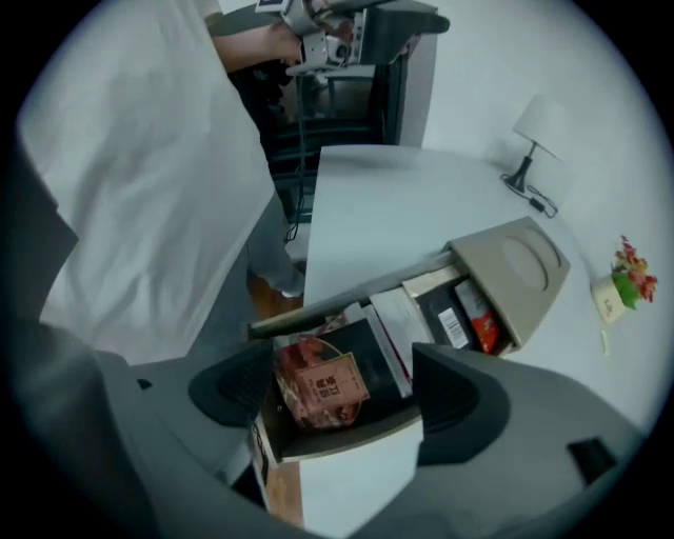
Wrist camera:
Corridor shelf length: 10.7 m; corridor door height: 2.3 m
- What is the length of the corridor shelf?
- The corridor shelf is 10.7 m long.
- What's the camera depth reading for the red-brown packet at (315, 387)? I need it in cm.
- Estimated at 10.4 cm.
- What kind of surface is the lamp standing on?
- A white tabletop
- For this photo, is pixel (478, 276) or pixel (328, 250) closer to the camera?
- Pixel (478, 276) sits closer.
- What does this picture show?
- A wide-angle gripper view shows an open box of packets and cartons by a white table with a lamp and a potted flower, while a person in a white top stands nearby.
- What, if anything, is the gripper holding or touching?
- The gripper's jaws are open around a dark packet with a reddish-brown design, and it doesn't clearly hold anything.
